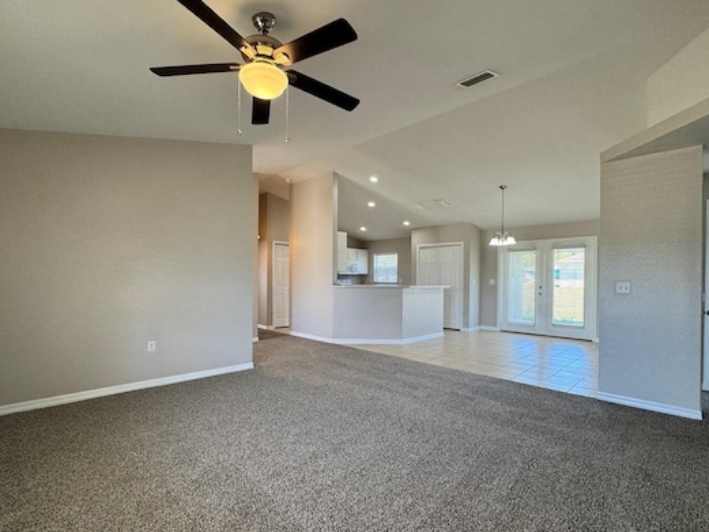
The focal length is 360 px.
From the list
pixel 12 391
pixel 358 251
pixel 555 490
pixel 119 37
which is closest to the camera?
pixel 555 490

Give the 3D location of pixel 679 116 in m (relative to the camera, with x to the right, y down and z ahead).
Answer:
(2.54, -1.16, 2.90)

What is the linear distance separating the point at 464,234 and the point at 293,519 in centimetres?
766

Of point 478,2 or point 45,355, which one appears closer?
point 478,2

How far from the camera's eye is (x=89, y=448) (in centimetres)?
252

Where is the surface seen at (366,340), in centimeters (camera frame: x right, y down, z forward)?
(23, 145, 687)

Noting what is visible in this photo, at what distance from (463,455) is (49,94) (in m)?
4.22

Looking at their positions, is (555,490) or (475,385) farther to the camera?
(475,385)

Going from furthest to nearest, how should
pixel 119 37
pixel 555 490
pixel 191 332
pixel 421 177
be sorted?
pixel 421 177
pixel 191 332
pixel 119 37
pixel 555 490

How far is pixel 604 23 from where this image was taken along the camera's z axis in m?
2.57

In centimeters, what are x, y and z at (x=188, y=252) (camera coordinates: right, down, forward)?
(-197, -15, 428)

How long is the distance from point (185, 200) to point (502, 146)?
418 centimetres

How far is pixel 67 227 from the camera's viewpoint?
359 cm

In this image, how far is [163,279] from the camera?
4.11 metres

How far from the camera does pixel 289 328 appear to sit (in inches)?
331

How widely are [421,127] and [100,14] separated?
3696mm

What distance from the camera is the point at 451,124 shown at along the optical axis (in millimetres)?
4777

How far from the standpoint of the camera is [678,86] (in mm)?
3093

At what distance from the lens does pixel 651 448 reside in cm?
256

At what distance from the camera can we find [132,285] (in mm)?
3926

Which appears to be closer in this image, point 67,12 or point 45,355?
point 67,12

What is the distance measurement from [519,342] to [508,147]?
3.90 m

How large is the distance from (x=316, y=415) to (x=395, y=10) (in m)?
3.10
